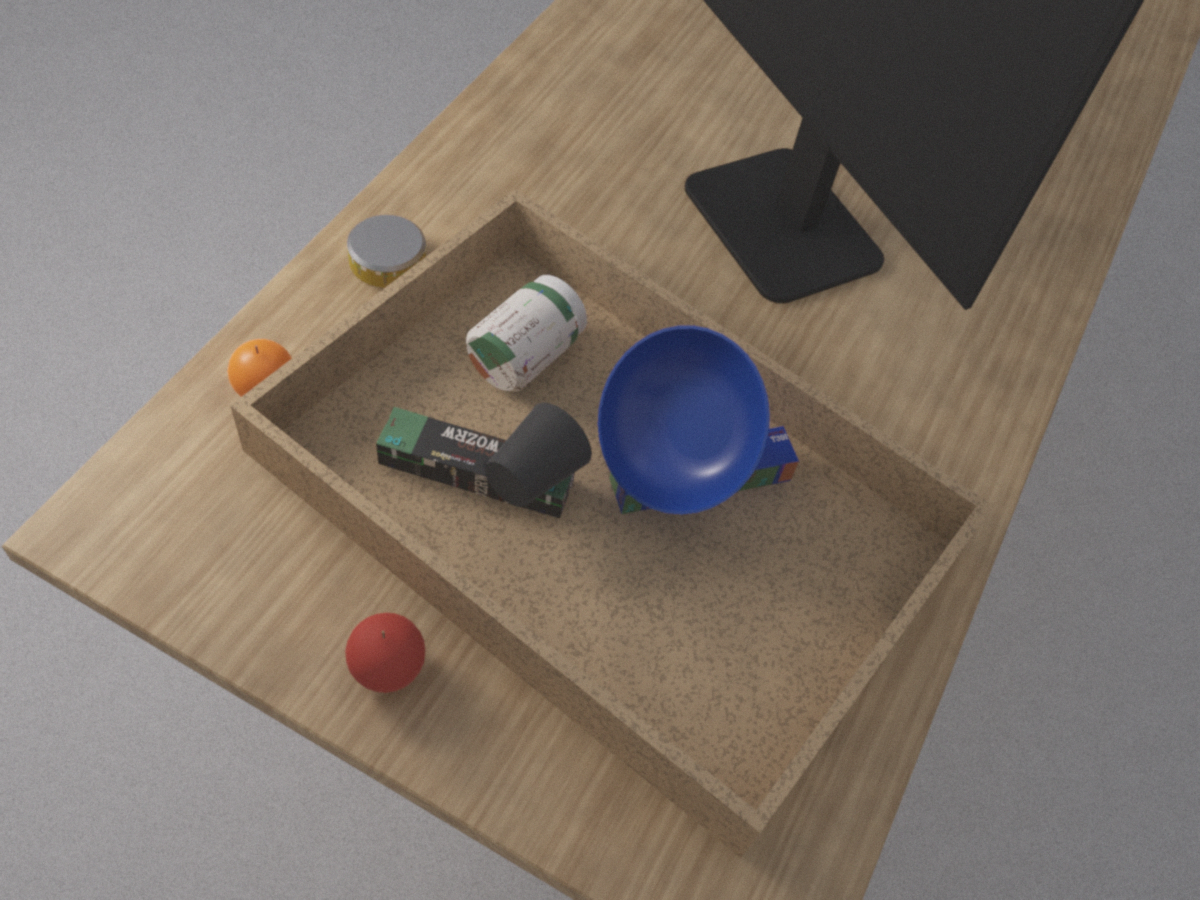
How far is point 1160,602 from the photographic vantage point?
1963 mm

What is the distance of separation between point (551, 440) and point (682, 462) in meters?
0.142

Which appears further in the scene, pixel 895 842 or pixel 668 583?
pixel 895 842

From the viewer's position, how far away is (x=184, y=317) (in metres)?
2.088

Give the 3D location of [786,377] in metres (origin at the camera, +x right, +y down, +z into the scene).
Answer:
(0.186, -0.072, 1.145)

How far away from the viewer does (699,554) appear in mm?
1104

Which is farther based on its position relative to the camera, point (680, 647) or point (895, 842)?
point (895, 842)

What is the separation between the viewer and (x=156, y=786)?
162.0cm

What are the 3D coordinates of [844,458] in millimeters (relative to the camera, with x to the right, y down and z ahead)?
(248, 9, 1162)

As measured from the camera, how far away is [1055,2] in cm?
90.1

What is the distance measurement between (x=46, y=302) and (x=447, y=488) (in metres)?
1.320

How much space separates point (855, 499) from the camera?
1158 mm

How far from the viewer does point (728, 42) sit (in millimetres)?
1560

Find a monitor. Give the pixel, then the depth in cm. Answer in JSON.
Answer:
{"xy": [903, 130], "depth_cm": 111.3}

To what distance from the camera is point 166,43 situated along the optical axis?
2500mm

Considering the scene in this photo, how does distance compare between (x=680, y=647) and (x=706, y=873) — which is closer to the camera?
(x=706, y=873)

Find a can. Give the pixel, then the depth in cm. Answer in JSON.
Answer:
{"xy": [384, 249], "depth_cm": 123.8}

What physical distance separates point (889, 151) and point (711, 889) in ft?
2.350

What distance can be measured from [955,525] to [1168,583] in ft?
3.577
